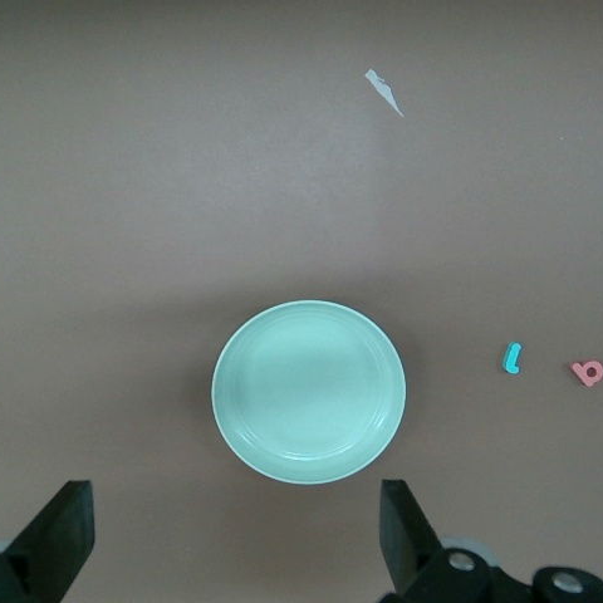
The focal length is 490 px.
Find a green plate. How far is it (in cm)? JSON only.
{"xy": [308, 383], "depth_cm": 51.5}
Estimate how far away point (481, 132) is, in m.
0.48
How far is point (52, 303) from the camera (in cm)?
50.7
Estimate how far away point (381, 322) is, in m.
0.51
